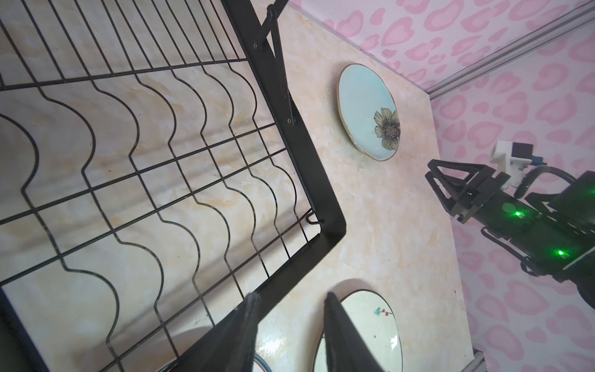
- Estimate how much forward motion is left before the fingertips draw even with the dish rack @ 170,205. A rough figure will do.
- 12 cm
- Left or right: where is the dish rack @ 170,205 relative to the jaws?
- left
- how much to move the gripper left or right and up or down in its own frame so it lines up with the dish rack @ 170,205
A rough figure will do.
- left: 13 cm and down: 3 cm
